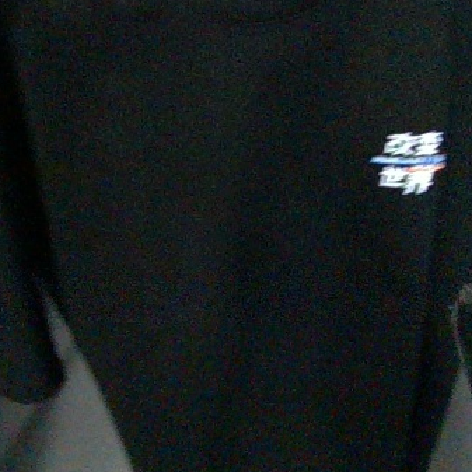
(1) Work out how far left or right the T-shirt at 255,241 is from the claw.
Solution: Right: 1.8 in
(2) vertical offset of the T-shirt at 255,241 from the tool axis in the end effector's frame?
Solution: Down: 5.8 in
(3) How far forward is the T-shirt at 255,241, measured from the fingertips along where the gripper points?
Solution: About 8.9 in
